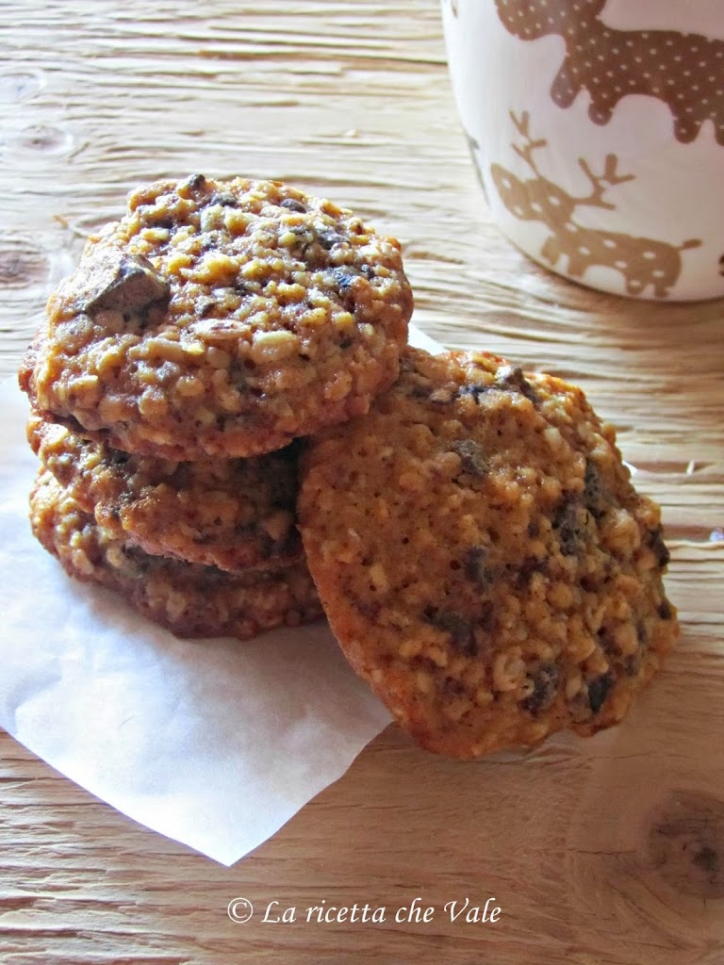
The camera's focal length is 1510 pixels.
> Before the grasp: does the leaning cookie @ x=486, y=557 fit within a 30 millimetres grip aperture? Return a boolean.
false
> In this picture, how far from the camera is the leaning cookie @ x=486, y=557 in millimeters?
In this image, the depth of the leaning cookie @ x=486, y=557 is roughly 271 millimetres.
